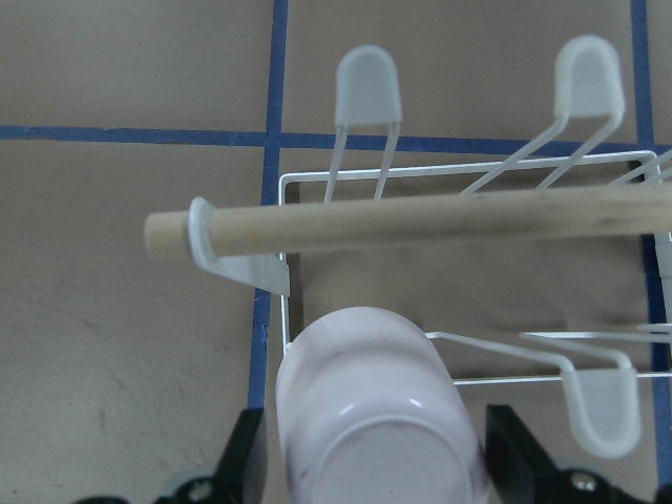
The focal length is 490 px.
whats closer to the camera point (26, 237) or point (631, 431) point (631, 431)
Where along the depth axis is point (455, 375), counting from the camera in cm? 29.0 cm
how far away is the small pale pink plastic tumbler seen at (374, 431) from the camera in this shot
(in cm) 13.4 cm
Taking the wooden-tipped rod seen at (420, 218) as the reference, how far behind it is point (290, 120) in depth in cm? 18.9 cm
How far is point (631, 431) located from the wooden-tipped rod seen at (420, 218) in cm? 8.2 cm
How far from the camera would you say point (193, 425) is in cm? 29.4 cm
